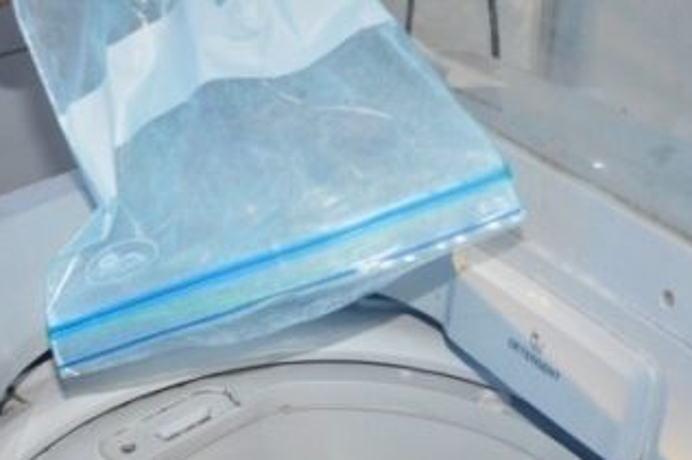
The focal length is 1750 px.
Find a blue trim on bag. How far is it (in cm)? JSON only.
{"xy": [273, 295], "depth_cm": 89.6}
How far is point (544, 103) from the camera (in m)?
0.98
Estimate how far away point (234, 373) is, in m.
1.06
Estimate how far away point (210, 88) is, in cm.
95.9
